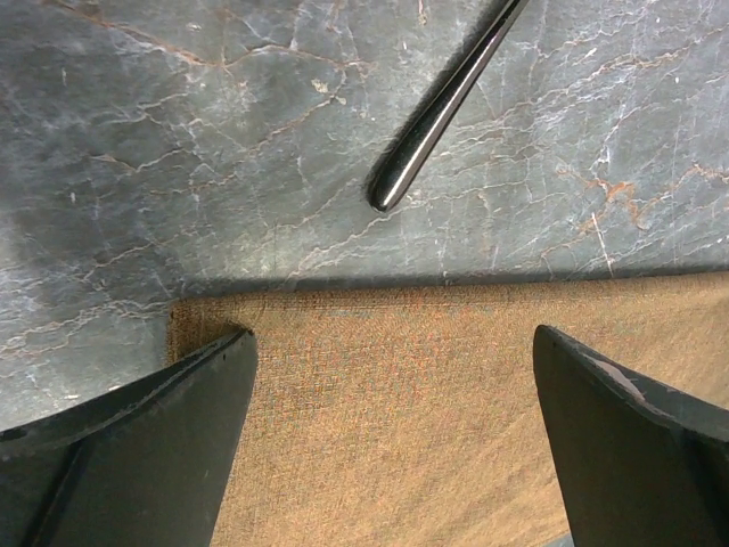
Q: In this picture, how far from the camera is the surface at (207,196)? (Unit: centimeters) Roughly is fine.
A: 13
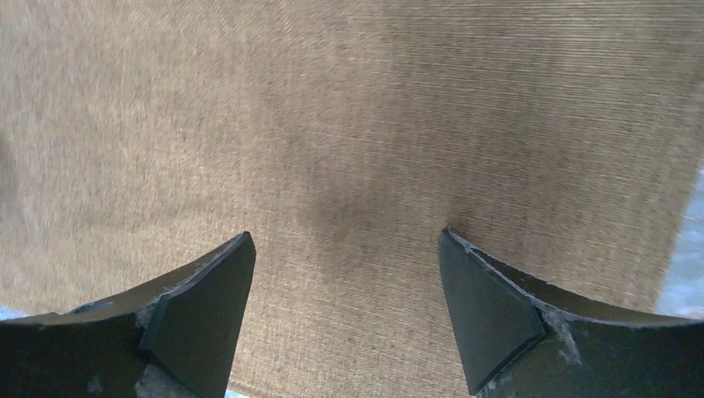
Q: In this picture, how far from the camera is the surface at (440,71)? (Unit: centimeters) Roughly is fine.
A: 15
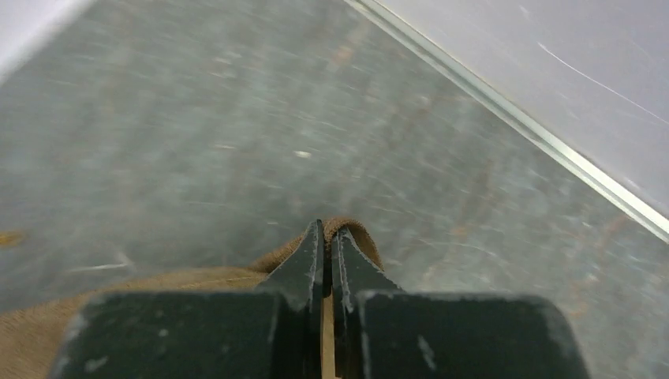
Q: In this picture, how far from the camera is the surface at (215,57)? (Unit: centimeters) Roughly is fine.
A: 38
